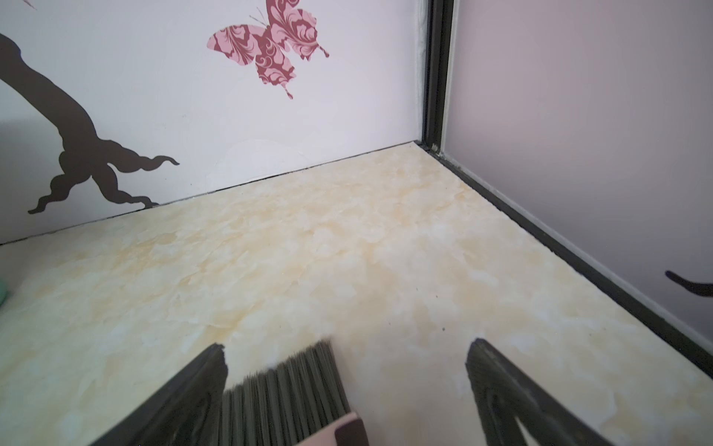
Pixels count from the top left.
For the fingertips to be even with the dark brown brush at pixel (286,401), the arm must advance 0.04 meters.
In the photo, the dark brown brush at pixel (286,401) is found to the left of the gripper.
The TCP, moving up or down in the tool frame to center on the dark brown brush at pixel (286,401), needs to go 0.10 meters down.
